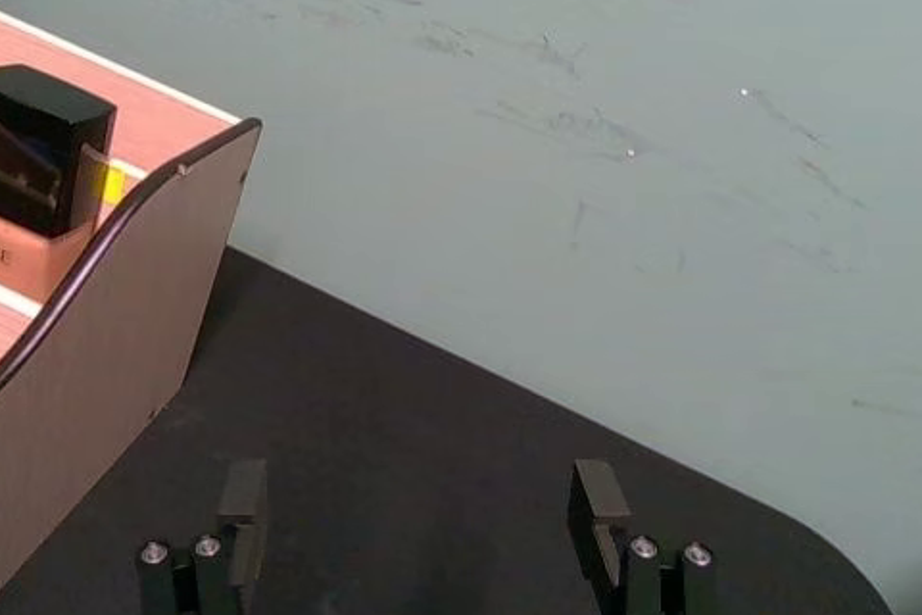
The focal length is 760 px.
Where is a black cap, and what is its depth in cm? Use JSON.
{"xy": [33, 131], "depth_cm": 22.0}
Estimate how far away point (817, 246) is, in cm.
40.4
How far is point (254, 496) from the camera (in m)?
0.149
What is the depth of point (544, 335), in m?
0.465
